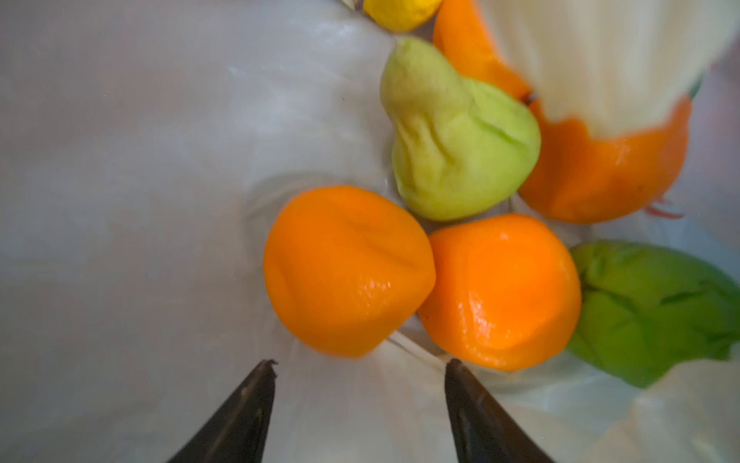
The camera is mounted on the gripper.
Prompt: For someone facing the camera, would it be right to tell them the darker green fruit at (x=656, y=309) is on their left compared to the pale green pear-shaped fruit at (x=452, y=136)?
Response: yes

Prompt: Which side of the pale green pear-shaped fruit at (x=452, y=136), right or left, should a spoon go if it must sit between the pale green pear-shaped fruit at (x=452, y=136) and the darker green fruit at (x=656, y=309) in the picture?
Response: right

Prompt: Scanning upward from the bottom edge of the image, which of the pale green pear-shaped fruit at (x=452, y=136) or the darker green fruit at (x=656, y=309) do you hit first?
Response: the darker green fruit

